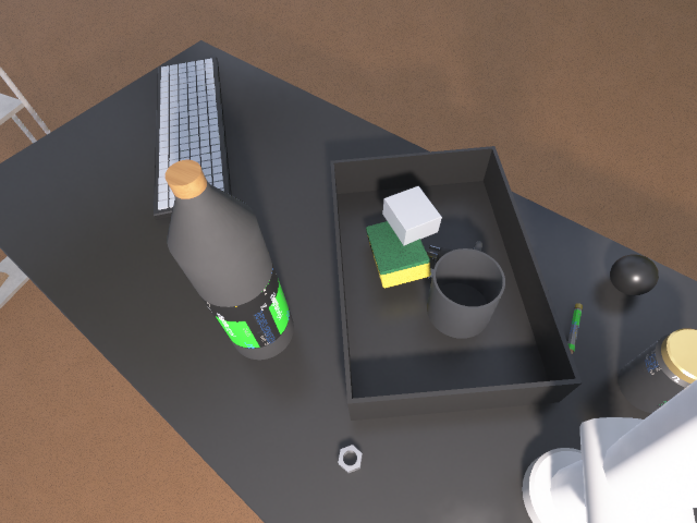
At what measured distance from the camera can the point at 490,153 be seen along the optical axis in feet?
2.310

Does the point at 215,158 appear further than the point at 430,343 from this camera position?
Yes

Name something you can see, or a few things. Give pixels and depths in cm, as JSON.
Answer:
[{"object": "mug", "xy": [466, 288], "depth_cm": 64.0}, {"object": "keyboard", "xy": [190, 126], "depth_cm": 85.3}, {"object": "pencil", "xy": [574, 327], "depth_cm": 59.6}, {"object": "sponge", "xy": [396, 256], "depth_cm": 61.5}]

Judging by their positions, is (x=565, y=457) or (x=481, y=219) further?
(x=481, y=219)

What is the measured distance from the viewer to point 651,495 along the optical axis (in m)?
0.296

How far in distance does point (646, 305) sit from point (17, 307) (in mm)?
1986

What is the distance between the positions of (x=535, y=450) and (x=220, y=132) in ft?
2.404

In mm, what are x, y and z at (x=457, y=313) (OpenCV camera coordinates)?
(135, 64, 546)

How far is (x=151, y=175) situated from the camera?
31.86 inches

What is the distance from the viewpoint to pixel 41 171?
83.1 cm

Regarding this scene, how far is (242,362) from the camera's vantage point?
0.603m

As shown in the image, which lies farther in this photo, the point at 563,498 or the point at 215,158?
the point at 215,158

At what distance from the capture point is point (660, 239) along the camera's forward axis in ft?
5.589

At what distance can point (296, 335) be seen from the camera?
621 millimetres

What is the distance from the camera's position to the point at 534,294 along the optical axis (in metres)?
0.586

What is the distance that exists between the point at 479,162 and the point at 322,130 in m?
0.308

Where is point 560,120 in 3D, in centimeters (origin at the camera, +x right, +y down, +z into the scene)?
(100.1, -66.6, 209.8)

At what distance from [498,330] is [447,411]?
0.443 feet
